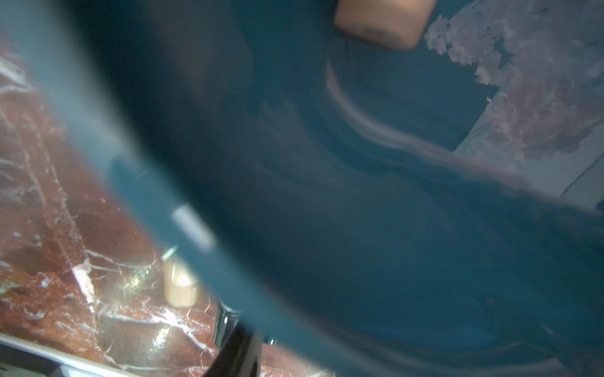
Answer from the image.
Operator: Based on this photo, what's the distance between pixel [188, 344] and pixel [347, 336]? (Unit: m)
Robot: 0.146
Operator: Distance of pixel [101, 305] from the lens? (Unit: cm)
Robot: 14.7
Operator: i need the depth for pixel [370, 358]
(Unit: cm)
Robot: 6.2
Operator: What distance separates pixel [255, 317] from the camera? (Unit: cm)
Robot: 5.5
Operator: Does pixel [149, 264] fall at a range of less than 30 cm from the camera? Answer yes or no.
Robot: Yes.
